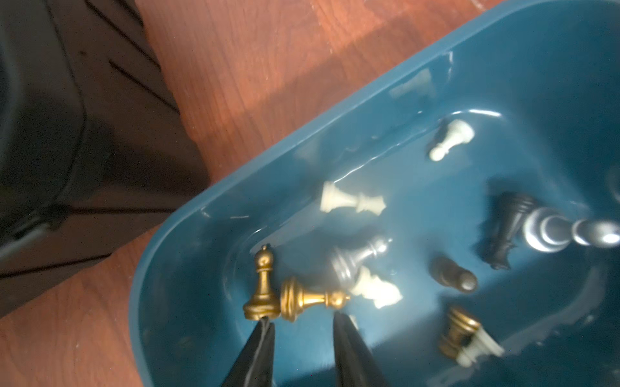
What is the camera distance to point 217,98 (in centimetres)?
17.5

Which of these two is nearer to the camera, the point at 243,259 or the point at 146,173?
the point at 146,173

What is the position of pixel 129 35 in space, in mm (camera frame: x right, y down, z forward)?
(-115, -98, 141)

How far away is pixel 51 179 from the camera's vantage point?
0.211ft

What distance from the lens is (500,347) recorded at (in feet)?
0.41

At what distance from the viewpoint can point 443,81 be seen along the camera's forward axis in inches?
4.22

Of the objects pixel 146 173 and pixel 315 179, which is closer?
pixel 146 173

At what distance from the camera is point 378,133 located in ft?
0.42

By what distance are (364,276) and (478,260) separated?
7.4 centimetres

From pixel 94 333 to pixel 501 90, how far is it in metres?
0.34

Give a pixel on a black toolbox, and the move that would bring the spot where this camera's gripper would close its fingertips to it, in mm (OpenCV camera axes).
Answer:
[50, 134], offset (-73, -67, -34)

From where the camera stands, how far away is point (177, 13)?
18.6 cm

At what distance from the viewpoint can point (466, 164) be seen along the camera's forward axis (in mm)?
142

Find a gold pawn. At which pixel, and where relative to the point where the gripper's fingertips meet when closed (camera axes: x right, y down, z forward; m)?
(312, 299), offset (0.004, 0.011, 0.042)

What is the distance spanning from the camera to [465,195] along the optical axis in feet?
0.46

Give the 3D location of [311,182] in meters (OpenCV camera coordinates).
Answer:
(0.003, -0.008, 0.141)

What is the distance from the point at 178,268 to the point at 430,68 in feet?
0.48

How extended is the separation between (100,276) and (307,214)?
18.1 cm

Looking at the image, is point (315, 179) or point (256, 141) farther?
point (256, 141)
